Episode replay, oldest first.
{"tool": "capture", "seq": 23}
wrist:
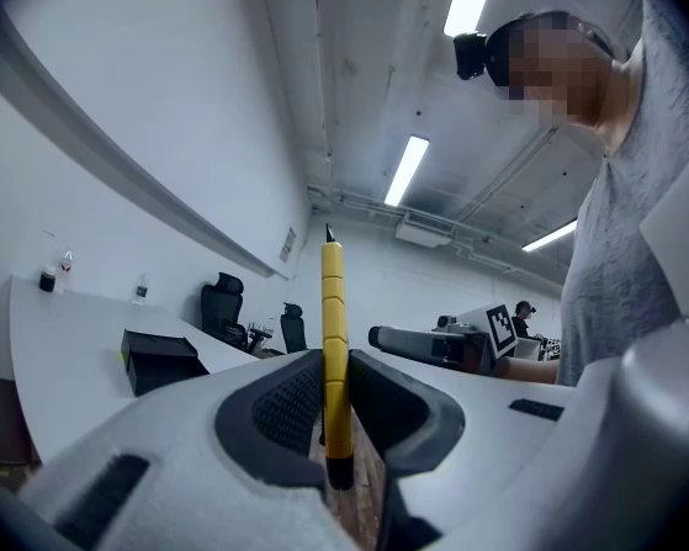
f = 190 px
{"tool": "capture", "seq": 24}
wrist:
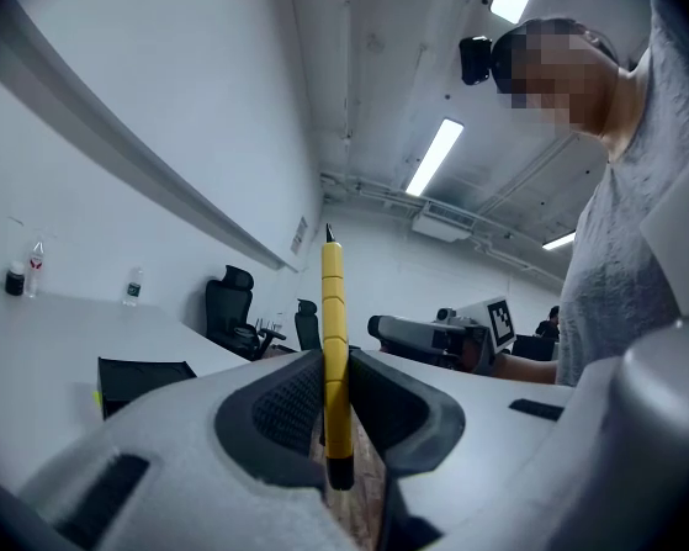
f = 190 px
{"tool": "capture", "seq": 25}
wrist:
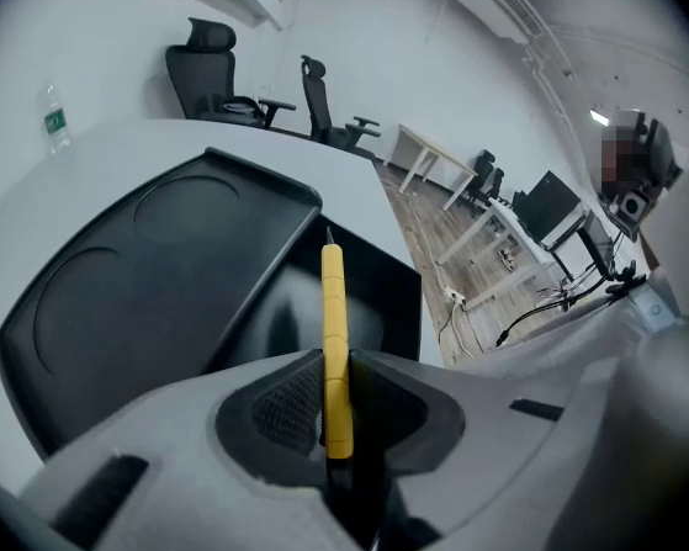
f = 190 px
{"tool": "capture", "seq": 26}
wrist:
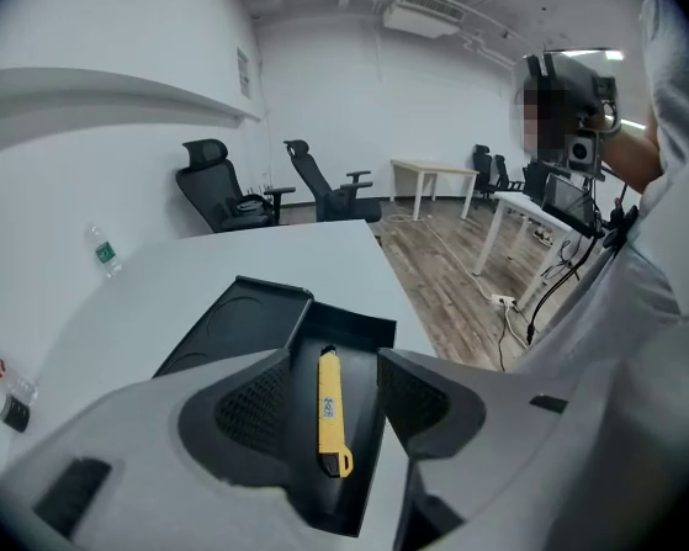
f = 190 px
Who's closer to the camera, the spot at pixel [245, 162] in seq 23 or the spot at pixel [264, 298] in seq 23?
The spot at pixel [245, 162] in seq 23.
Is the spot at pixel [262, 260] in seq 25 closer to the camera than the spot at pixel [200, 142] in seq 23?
Yes.
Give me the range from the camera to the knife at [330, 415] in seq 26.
~0.2 m.
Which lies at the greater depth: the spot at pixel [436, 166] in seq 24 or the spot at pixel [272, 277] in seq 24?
The spot at pixel [272, 277] in seq 24.
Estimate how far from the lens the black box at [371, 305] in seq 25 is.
~0.2 m.
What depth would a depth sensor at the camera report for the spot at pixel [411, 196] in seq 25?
~2.6 m.
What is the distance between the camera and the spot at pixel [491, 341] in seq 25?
~1.5 m.
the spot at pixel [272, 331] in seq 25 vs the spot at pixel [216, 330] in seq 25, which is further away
The spot at pixel [272, 331] in seq 25.
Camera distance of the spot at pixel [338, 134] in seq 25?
~1.1 m.
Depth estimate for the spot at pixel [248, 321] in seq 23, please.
~2.6 m.
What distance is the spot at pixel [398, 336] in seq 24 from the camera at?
~0.2 m.
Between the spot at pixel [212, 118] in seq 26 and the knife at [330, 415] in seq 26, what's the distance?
~2.1 m.
